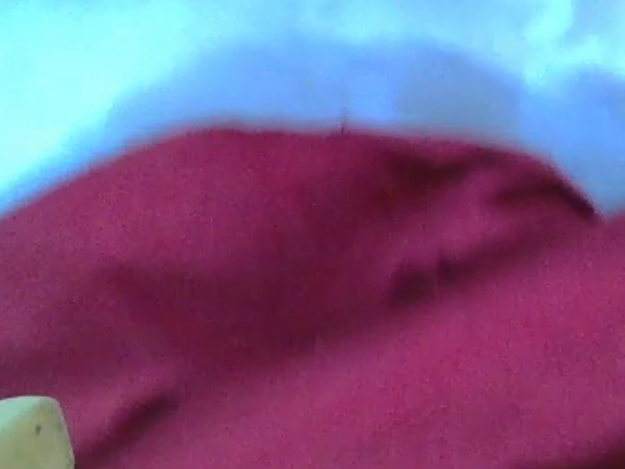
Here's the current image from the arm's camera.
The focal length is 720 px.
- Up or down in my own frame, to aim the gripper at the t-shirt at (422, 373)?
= down
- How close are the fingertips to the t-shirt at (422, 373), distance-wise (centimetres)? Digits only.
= 8.8
